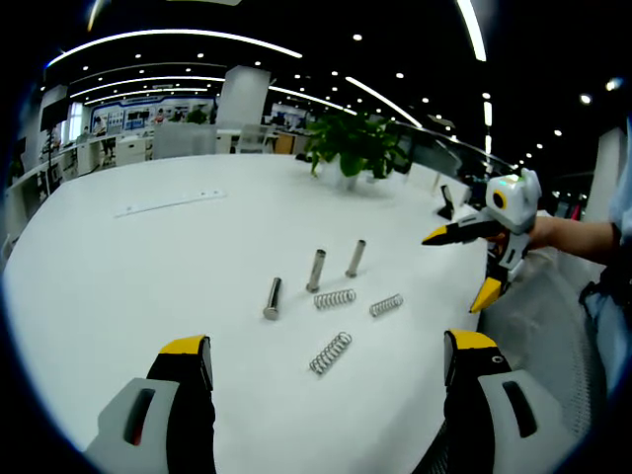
Find the real distance, not the image one, between the surface at 228,192 and the pins at pixel 316,270.
[A] 37.9cm
[B] 19.2cm
[C] 74.9cm
[D] 147.9cm

A

Distance from camera: which is greater, the surface at 228,192 or the surface at 288,313?
[A] the surface at 228,192
[B] the surface at 288,313

A

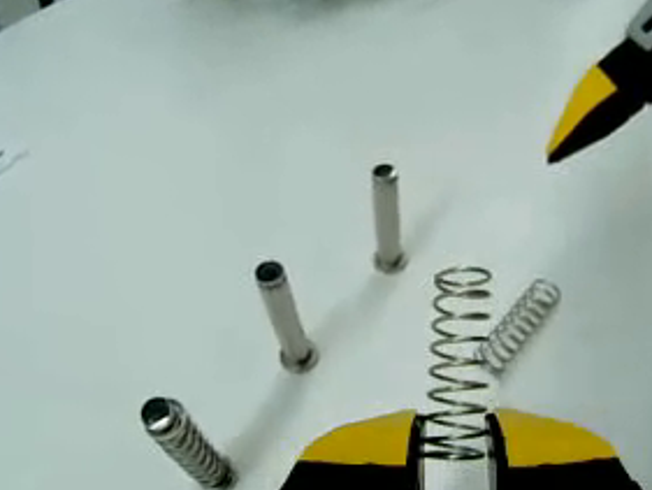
Find the real distance, not the image one, between the fitted spring at pixel 184,442 and the surface at 251,63.
[A] 18.0cm
[B] 39.4cm

B

Distance from camera: which is greater, the surface at 490,361 or the fitted spring at pixel 184,442?
[A] the surface at 490,361
[B] the fitted spring at pixel 184,442

A

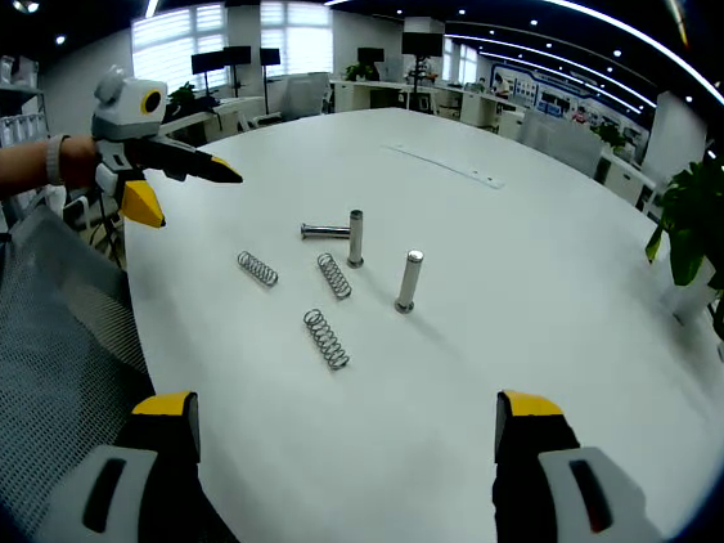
Find the real distance, not the image one, between the surface at 466,53 and the surface at 228,224.
[A] 1475.5cm
[B] 403.8cm
[C] 771.8cm

C

Distance from camera: which is greater, the surface at 148,216 or the surface at 228,224?
[A] the surface at 148,216
[B] the surface at 228,224

B

